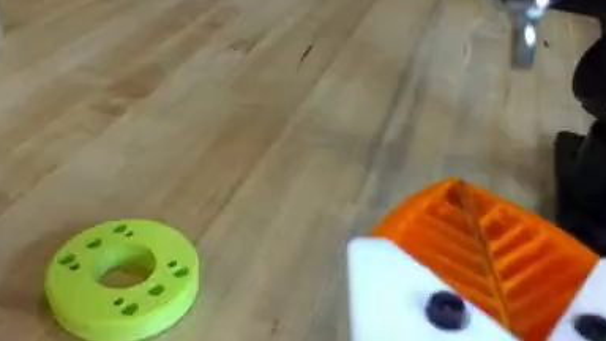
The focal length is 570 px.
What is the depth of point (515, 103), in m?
0.619
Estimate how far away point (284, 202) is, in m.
0.443
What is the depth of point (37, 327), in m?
0.330
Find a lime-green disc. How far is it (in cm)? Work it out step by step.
Pixel: (112, 314)
Edge pixels: (46, 281), (198, 281)
Size in the image = 198 - 46 = 152 px
True size ≈ 8.7 cm
Distance = focal length * true size / size in the image = 570 * 8.7 / 152 = 32.6 cm
